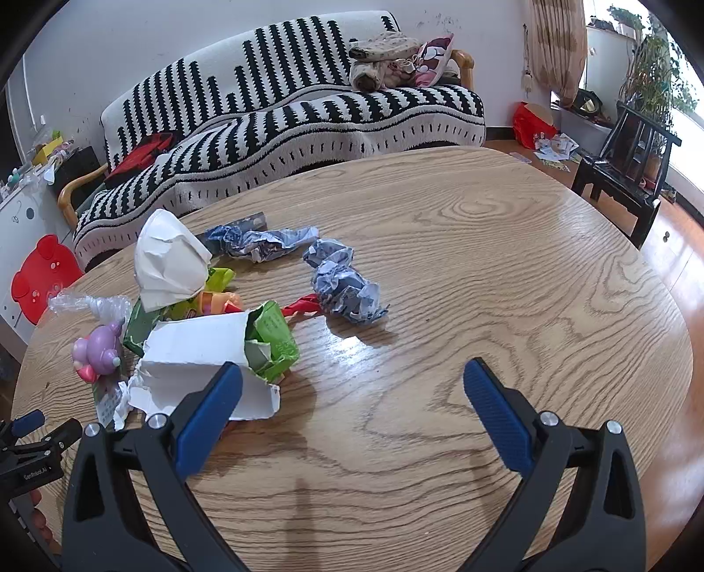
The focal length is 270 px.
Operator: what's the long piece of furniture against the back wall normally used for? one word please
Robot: sitting
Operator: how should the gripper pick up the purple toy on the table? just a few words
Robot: grip gently around its body
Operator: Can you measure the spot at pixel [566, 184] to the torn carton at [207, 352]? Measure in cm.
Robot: about 179.7 centimetres
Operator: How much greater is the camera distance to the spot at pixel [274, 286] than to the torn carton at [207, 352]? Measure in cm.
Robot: about 11.3 centimetres
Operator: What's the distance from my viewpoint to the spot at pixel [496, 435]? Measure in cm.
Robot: about 7.7 centimetres
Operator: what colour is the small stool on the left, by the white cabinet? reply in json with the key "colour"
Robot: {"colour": "red"}
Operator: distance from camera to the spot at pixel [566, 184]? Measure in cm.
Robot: about 113.5 centimetres
